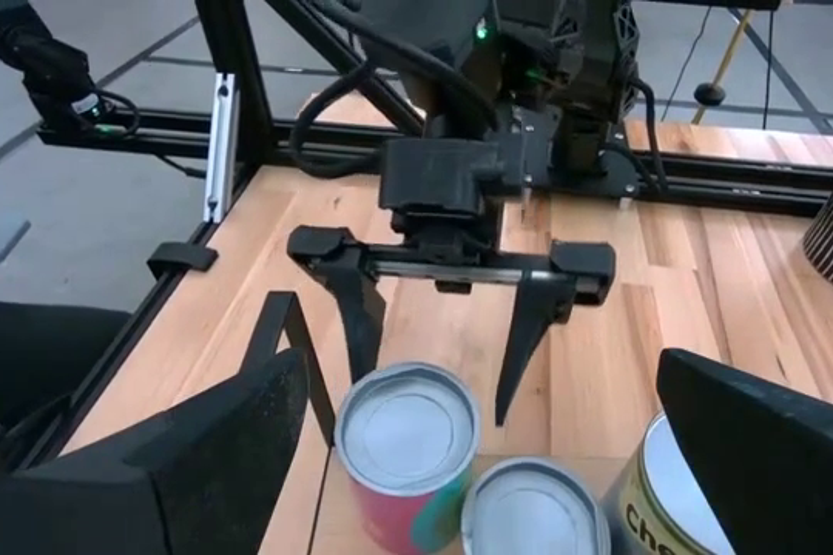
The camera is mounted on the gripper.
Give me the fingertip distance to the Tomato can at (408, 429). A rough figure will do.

13 cm

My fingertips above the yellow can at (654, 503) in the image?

yes

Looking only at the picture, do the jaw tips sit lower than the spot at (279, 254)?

yes

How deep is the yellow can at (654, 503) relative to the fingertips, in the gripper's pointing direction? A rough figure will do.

5 cm

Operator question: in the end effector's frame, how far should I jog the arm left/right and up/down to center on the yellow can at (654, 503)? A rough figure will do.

right 7 cm and down 9 cm

